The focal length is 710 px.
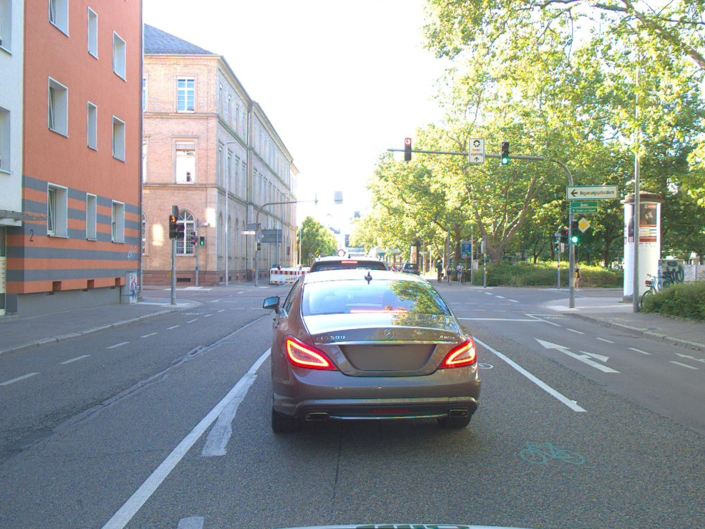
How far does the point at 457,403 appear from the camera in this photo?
5636 mm

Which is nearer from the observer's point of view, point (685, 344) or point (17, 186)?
point (685, 344)

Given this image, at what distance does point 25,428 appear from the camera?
275 inches

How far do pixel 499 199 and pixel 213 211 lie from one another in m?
19.1

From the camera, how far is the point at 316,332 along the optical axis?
5.70 metres

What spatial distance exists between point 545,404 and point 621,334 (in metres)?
10.4

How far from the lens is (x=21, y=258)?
59.7 feet

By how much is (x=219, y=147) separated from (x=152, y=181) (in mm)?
4631

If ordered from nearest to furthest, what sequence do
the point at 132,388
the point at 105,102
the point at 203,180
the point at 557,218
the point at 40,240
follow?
the point at 132,388
the point at 40,240
the point at 105,102
the point at 203,180
the point at 557,218

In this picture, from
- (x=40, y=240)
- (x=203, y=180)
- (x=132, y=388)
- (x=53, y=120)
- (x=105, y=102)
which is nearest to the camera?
(x=132, y=388)

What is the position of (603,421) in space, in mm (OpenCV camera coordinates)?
(2551, 1515, 7146)

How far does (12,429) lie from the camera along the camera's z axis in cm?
696

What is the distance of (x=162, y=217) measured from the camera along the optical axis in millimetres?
44484

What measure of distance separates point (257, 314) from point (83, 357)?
33.6 feet

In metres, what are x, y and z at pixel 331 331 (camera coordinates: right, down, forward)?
(-0.17, 0.52, 5.74)

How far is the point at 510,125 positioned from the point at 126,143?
26.2 metres

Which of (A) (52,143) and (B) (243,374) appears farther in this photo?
(A) (52,143)

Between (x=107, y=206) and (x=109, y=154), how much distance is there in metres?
1.68

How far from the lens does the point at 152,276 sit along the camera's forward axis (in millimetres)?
44407

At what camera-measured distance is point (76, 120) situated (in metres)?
21.3

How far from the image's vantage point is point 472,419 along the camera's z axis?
6.43 meters

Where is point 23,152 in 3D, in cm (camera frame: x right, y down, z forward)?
(-824, -266, 1809)

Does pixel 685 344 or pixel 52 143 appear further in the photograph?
pixel 52 143
